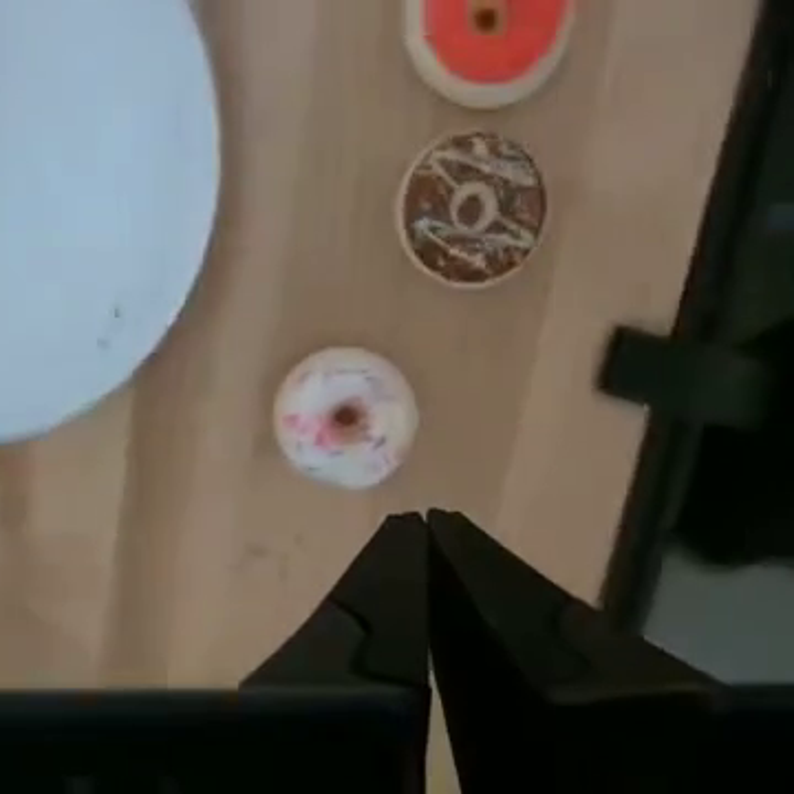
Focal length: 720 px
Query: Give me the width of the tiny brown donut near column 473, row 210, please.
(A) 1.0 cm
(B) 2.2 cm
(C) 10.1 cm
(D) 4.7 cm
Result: D
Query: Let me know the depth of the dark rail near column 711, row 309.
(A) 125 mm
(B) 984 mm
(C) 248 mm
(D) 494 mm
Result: C
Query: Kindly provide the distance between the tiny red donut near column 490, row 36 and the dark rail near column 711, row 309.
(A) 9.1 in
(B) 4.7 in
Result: B
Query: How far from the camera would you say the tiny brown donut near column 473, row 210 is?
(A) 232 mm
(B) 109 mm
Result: A
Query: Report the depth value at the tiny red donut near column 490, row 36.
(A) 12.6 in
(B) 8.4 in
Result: B
